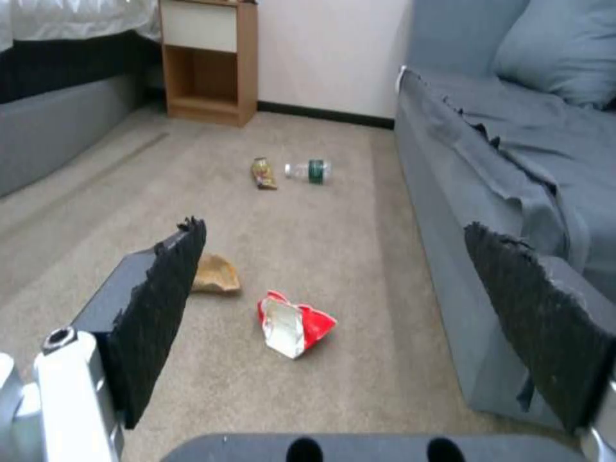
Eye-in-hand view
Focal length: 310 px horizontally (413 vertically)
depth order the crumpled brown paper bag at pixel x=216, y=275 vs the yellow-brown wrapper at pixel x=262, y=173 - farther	The yellow-brown wrapper.
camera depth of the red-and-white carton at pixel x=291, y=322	57.5 centimetres.
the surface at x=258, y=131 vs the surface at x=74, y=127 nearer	The surface at x=74, y=127.
